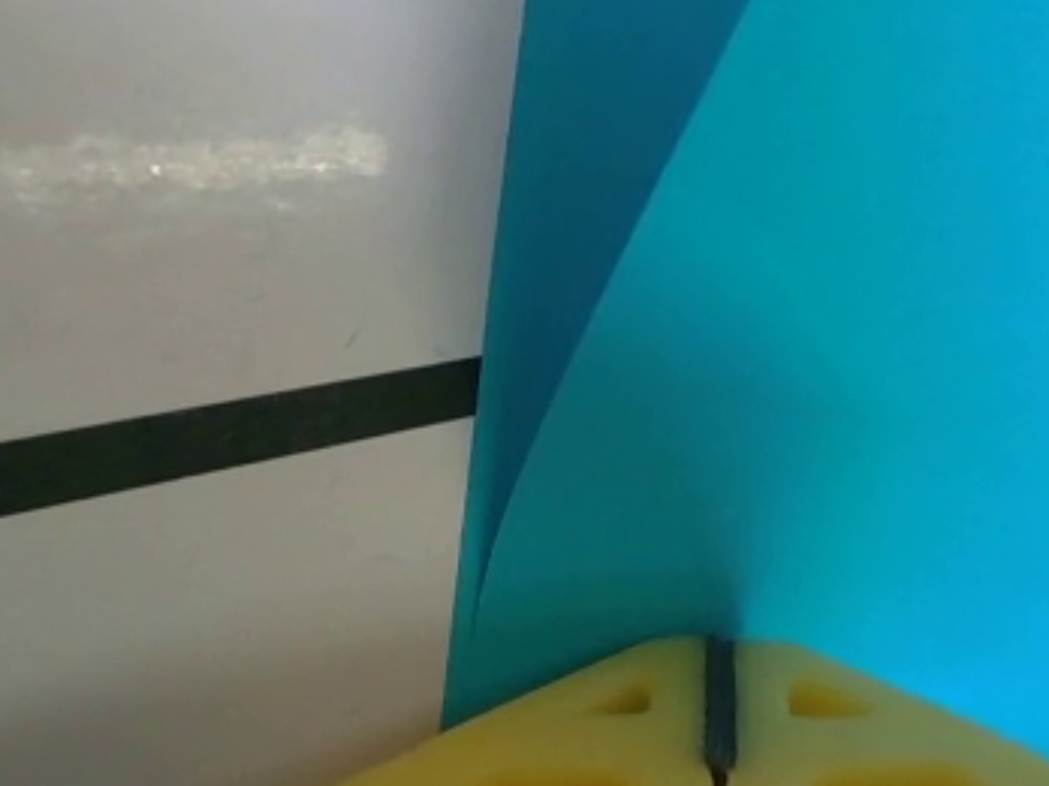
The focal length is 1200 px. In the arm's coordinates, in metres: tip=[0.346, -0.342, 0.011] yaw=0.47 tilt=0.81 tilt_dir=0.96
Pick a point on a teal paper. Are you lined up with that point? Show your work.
Teal paper: pixel (878, 341)
Spot straight below the gripper: (690, 684)
Offset right in the picture ≈ 0.007 m
Offset up in the picture ≈ 0.029 m
Picture right, in the arm's axes = (cos(yaw), sin(yaw)) = (cos(0.47), sin(0.47)) = (0.892, 0.453)
Picture up, in the arm's axes = (-sin(yaw), cos(yaw)) = (-0.453, 0.892)
Move = offset right × picture right + offset up × picture up = 0.007 × (0.892, 0.453) + 0.029 × (-0.453, 0.892) = (-0.007, 0.029) m
Goal = tip + move = (0.346, -0.342) + (-0.007, 0.029) = (0.339, -0.313) m
Distance to move = √((-0.007)² + 0.029²) = 0.030 m
Lined up (within 0.02 m)? 0.030 ≥ 0.02, so no
